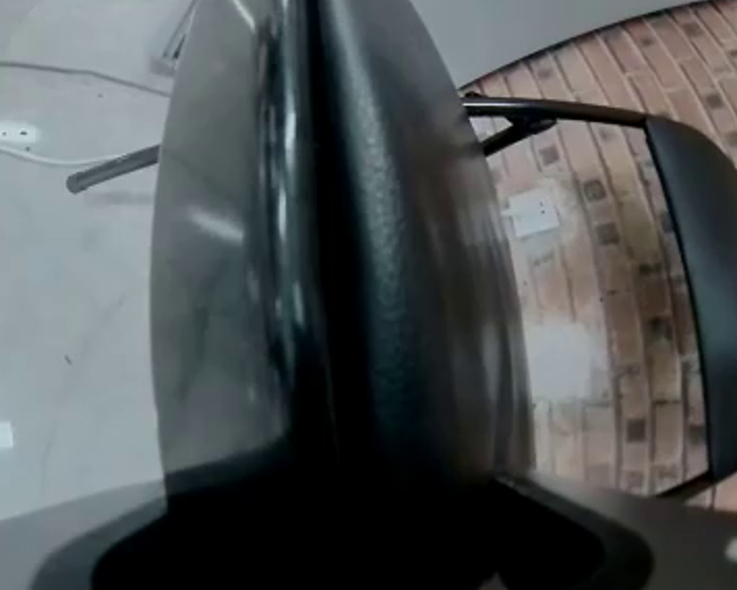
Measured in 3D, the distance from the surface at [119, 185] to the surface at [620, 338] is 33.1 inches.
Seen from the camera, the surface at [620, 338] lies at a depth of 18.1 inches.
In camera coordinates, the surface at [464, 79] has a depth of 23.6 inches.
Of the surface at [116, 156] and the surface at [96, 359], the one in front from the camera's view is the surface at [96, 359].
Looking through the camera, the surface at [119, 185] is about 14.8 inches away.
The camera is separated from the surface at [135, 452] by 12.6 inches.
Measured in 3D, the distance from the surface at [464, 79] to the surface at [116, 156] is 26.6 inches.
